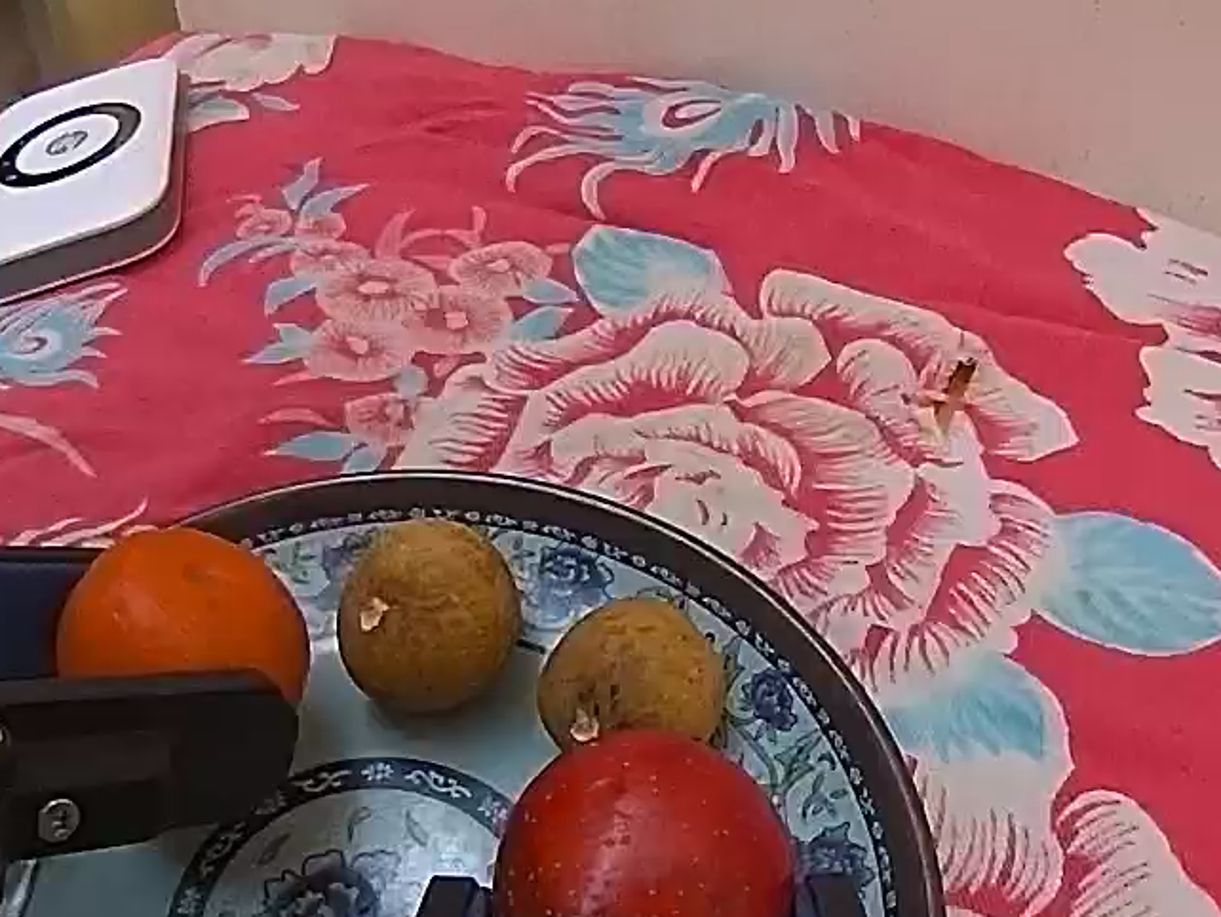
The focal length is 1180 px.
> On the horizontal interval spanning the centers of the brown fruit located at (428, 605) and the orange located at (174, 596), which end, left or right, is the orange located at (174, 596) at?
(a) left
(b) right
(a)
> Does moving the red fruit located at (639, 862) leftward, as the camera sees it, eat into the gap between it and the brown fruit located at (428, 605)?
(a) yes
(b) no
(a)
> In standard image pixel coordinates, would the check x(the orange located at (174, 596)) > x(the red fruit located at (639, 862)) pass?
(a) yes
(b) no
(b)
